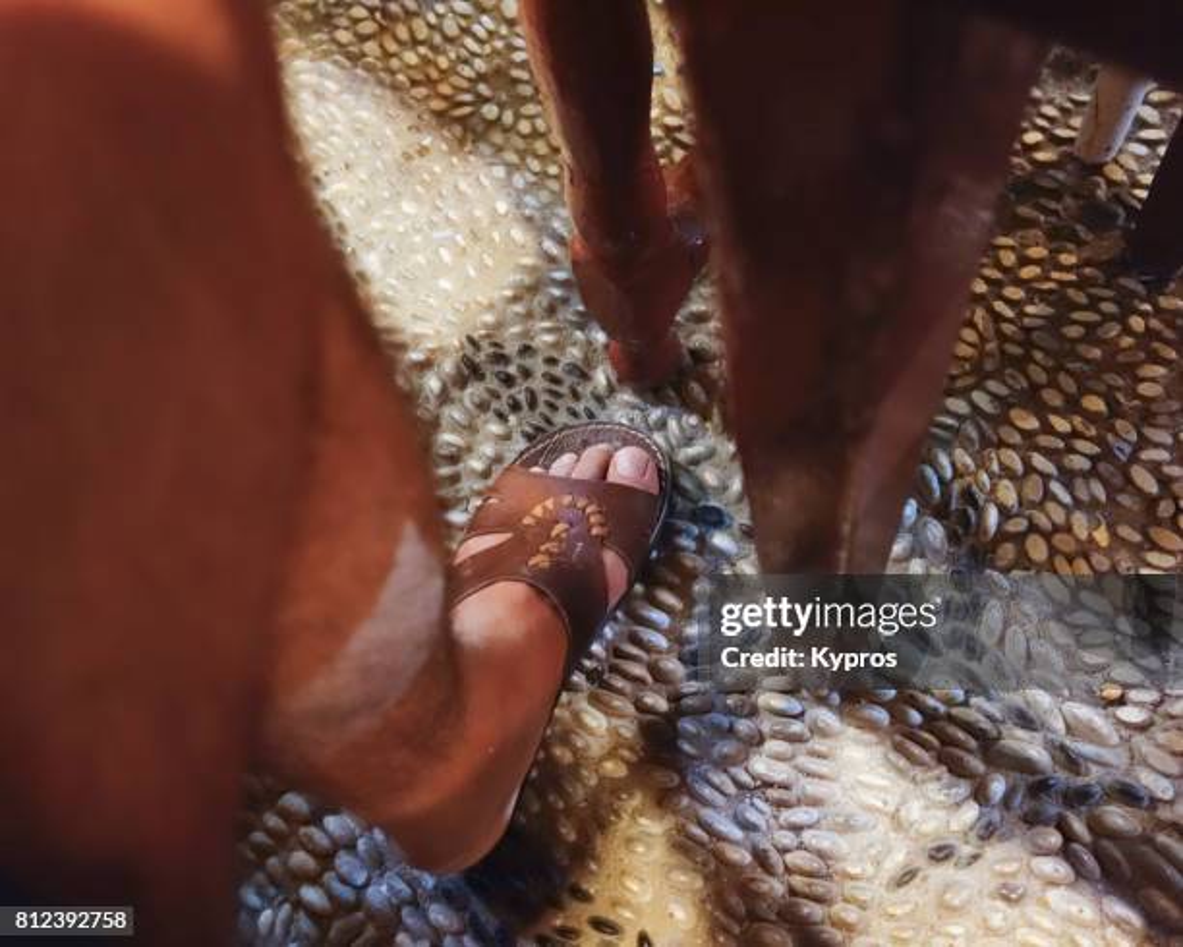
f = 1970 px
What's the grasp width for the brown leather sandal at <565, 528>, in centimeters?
roughly 9.3cm
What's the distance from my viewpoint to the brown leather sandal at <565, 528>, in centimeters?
roughly 107.7cm
